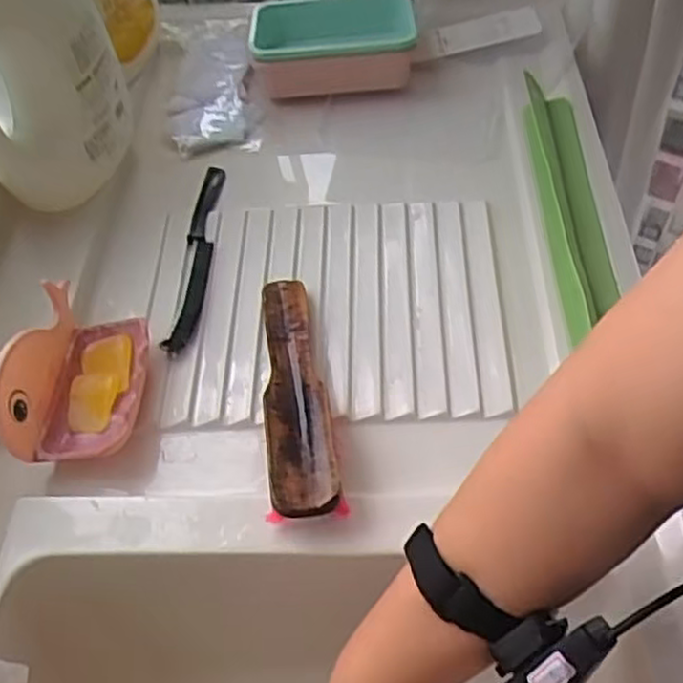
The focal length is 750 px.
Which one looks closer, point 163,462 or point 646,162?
point 163,462

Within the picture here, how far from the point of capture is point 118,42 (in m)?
0.805

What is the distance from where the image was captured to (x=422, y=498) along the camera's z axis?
20.41 inches

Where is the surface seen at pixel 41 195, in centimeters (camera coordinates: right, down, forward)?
(-27.8, -13.5, 69.6)

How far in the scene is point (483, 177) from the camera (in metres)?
0.766

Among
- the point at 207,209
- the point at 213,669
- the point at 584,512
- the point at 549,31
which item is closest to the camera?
the point at 584,512

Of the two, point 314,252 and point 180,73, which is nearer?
point 314,252

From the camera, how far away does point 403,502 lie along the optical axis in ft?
1.698

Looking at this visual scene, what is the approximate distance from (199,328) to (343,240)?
18.2 centimetres

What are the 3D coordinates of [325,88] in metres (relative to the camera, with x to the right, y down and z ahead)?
(-0.017, -0.264, 0.781)

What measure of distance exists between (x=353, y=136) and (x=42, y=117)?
330 millimetres

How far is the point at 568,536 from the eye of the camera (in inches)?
14.83

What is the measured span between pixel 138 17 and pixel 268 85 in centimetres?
16.4

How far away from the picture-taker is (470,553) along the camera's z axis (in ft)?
1.308

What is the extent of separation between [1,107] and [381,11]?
44.8cm

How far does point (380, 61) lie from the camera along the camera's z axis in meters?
0.768

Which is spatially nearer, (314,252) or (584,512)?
(584,512)

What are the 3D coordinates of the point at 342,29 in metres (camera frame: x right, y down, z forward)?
(0.001, -0.366, 0.880)

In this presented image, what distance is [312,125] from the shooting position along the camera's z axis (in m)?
0.815

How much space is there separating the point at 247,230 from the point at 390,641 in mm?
422

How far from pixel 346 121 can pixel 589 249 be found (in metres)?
0.319

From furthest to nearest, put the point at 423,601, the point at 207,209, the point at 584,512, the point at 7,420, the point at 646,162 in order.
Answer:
the point at 646,162, the point at 207,209, the point at 7,420, the point at 423,601, the point at 584,512

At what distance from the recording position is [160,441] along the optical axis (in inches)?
22.77
